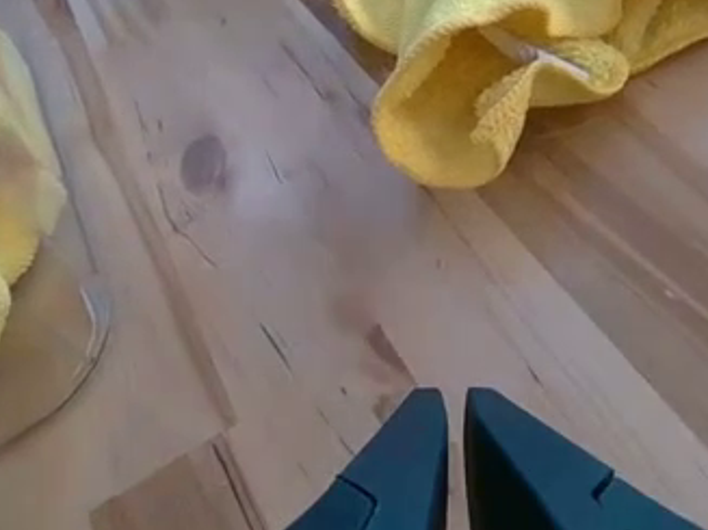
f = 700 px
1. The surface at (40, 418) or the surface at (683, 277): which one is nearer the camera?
The surface at (683, 277)
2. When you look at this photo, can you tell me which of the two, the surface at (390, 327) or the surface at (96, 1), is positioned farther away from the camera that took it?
The surface at (96, 1)
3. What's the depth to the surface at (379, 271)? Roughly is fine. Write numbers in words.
Twenty centimetres
